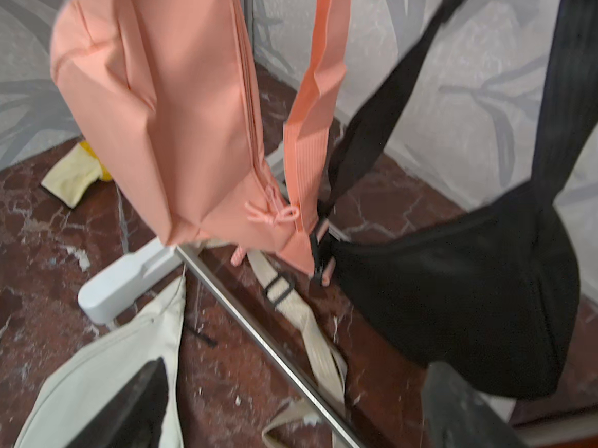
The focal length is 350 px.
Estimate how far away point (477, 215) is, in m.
0.228
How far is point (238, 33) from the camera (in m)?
0.238
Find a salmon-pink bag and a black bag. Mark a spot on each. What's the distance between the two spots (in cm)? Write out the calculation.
Salmon-pink bag: pixel (151, 55), depth: about 22.4 cm
Black bag: pixel (467, 293), depth: about 25.9 cm
Gap in the image plane: about 27.0 cm
Depth gap = 25.9 - 22.4 = 3.5 cm
Straight-line distance = sqrt(gap in the image plane^2 + depth gap^2) = sqrt(27.0^2 + 3.5^2) = 27.2 cm
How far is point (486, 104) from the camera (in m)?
0.495
